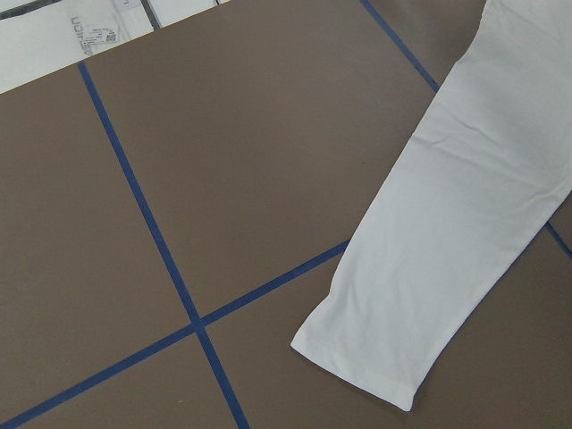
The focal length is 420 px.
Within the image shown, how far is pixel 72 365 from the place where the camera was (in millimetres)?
425

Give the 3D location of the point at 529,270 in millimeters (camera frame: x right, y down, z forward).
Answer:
(267, 59, 457)

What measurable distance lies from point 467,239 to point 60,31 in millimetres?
739

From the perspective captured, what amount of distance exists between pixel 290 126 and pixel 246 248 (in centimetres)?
16.8

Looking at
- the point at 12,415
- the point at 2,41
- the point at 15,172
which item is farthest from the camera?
the point at 2,41

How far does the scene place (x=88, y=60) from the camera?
567 mm

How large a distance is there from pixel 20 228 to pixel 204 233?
0.702ft

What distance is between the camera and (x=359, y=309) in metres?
0.44

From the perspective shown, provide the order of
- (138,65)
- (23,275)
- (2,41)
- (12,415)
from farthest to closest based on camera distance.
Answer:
(2,41)
(138,65)
(23,275)
(12,415)

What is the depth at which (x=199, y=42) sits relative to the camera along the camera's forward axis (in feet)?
1.89

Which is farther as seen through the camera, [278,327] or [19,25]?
[19,25]

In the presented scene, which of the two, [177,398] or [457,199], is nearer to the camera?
[177,398]

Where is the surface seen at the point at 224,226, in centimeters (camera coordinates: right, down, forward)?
(-7.1, 1.1, 47.8)

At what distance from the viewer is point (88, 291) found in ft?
1.48

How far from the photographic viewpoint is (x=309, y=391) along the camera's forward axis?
1.360 ft

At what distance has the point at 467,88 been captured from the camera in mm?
545

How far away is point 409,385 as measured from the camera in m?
0.41

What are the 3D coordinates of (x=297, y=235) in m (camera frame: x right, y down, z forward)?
(0.012, 0.021, 0.474)

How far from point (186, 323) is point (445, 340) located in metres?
0.27

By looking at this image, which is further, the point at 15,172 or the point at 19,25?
the point at 19,25

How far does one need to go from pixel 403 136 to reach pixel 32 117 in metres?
0.47

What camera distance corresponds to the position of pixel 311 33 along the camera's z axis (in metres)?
0.58

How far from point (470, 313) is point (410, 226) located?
111 mm
